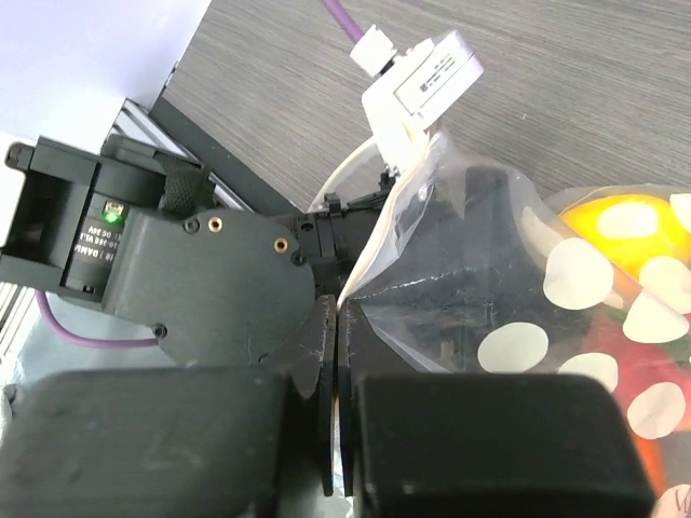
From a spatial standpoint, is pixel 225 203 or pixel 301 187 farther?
pixel 225 203

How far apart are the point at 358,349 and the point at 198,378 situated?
0.207 ft

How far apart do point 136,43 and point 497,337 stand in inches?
26.19

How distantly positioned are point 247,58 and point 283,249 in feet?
1.493

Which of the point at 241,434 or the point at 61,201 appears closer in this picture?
the point at 241,434

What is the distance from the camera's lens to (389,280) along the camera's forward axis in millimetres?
154

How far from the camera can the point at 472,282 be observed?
16.9 centimetres

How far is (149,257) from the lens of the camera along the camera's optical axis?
13.4 centimetres

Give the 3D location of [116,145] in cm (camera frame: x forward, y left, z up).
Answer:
(19.7, 10.9, 5.3)

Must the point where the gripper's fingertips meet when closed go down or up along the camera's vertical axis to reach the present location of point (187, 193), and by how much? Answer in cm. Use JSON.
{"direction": "up", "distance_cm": 4.6}

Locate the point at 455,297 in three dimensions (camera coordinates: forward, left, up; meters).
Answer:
(0.166, -0.042, -0.015)

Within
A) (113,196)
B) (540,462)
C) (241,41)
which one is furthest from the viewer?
(241,41)

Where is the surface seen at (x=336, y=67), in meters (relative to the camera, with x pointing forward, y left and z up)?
(0.438, 0.011, 0.199)

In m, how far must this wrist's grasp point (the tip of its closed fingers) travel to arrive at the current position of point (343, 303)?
0.015

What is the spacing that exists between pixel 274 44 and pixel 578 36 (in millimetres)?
324

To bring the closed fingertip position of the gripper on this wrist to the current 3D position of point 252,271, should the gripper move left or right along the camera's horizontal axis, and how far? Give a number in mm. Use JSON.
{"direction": "left", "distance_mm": 28}

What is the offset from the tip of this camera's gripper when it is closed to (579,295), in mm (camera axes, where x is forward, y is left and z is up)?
(28, -101, 3)

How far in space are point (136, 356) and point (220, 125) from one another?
31.5 centimetres

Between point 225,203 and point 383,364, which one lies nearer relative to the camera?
point 383,364

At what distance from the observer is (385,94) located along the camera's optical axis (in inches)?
6.54

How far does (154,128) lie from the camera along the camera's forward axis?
59.3cm

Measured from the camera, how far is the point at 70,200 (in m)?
0.176

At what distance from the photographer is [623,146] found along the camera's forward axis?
292 millimetres

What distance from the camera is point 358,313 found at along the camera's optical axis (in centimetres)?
12.5

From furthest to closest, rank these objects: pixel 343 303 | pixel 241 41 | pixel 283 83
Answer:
pixel 241 41 > pixel 283 83 > pixel 343 303

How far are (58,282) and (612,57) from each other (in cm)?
37.4

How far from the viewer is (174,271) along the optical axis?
135mm
